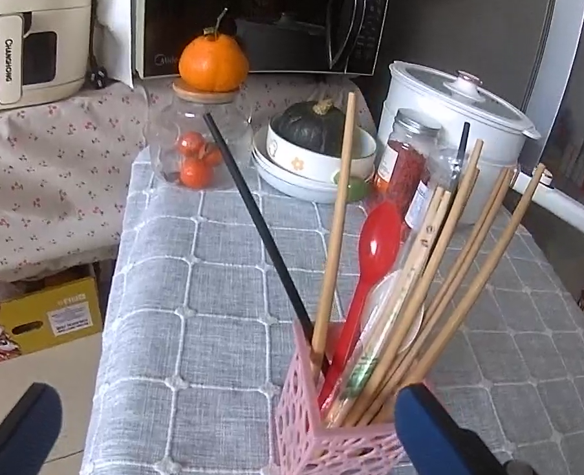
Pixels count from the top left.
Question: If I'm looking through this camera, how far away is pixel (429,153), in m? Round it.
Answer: Roughly 0.45 m.

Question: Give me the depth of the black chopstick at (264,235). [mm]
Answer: Roughly 206 mm.

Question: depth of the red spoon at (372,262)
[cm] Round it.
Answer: Roughly 23 cm.

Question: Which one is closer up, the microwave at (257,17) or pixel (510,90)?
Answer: The microwave at (257,17).

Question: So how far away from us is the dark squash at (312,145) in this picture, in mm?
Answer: Roughly 490 mm.

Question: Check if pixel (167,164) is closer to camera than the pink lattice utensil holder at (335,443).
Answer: Nope.

